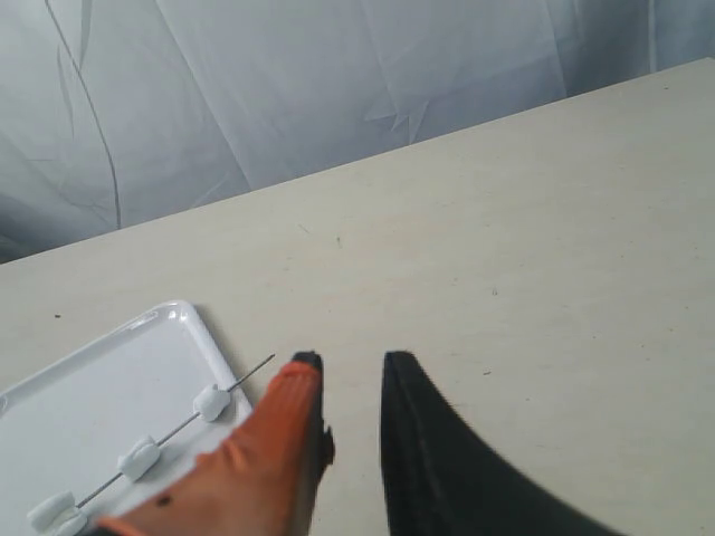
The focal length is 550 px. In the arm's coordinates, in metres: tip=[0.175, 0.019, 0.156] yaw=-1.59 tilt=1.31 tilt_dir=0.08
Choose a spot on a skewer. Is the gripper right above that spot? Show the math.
Skewer: at (251, 370)
Going straight down, the gripper lands: below the picture
Offset right in the picture ~ -0.146 m
Offset up in the picture ~ 0.203 m
Picture right, in the arm's axes = (cos(yaw), sin(yaw)) = (cos(-1.59), sin(-1.59)) = (-0.019, -1.000)
Picture up, in the arm's axes = (-sin(yaw), cos(yaw)) = (1.000, -0.019)
Move = offset right * picture right + offset up * picture up = -0.146 * (-0.019, -1.000) + 0.203 * (1.000, -0.019) = (0.206, 0.142) m
Target = tip + move = (0.175, 0.019) + (0.206, 0.142) = (0.381, 0.161) m
Length of the move = sqrt(0.206**2 + 0.142**2) = 0.250 m
Lined up (within 0.02 m)? 0.250 >= 0.02, so no
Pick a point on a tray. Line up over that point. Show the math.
Tray: at (192, 324)
Going straight down, the gripper lands: below the picture
Offset right in the picture ~ -0.209 m
Offset up in the picture ~ 0.267 m
Picture right, in the arm's axes = (cos(yaw), sin(yaw)) = (cos(-1.59), sin(-1.59)) = (-0.019, -1.000)
Picture up, in the arm's axes = (-sin(yaw), cos(yaw)) = (1.000, -0.019)
Move = offset right * picture right + offset up * picture up = -0.209 * (-0.019, -1.000) + 0.267 * (1.000, -0.019) = (0.271, 0.204) m
Target = tip + move = (0.175, 0.019) + (0.271, 0.204) = (0.446, 0.223) m
Length of the move = sqrt(0.271**2 + 0.204**2) = 0.339 m
Lined up before the move (within 0.02 m)? 0.339 >= 0.02, so no
